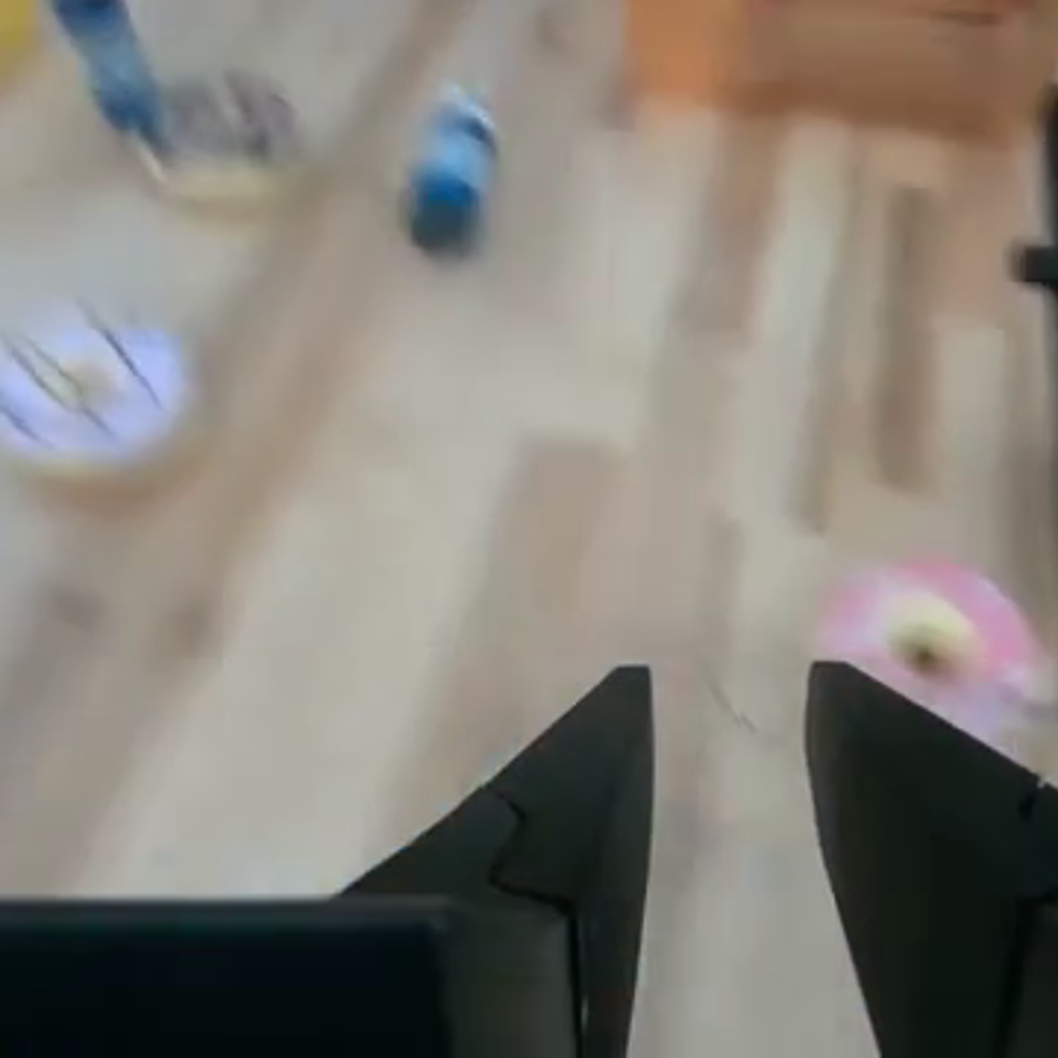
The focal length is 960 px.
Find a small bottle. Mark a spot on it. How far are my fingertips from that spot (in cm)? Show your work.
Where the fingertips would meet: pixel (740, 704), depth ≈ 11.0 cm
Small bottle: pixel (454, 174), depth ≈ 46.0 cm
Ahead = object depth - fingertip depth = 46.0 - 11.0 = 35.0 cm
Right of the fingertips ≈ -10.6 cm
Down from the fingertips ≈ -19.5 cm
Straight-line distance = sqrt(ahead^2 + right^2 + down^2) = sqrt(35.0^2 + (-10.6)^2 + (-19.5)^2) = 41.4 cm
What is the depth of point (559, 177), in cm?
51.5
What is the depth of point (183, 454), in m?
0.404
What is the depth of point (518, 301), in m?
0.461
